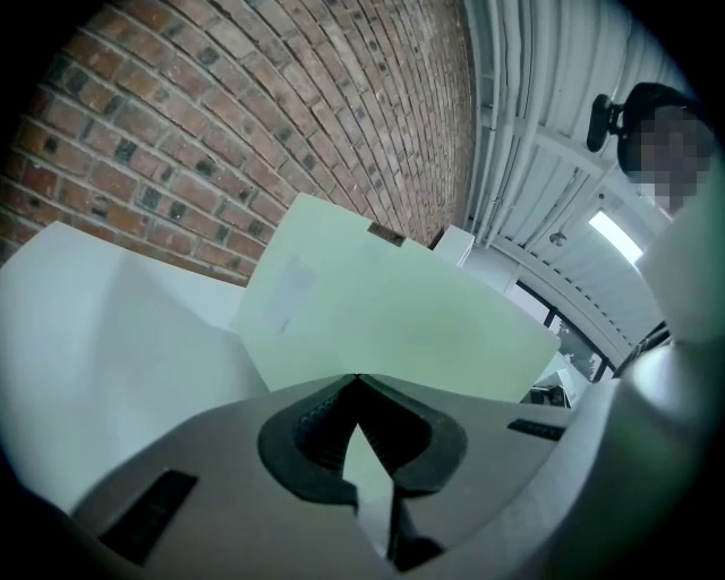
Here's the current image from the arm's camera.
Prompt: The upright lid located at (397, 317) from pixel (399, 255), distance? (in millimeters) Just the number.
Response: 50

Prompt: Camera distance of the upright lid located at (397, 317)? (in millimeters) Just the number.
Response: 130

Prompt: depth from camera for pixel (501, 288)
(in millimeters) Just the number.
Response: 2233

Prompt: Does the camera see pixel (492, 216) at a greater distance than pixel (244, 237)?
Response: Yep

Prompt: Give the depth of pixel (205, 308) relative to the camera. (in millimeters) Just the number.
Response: 275

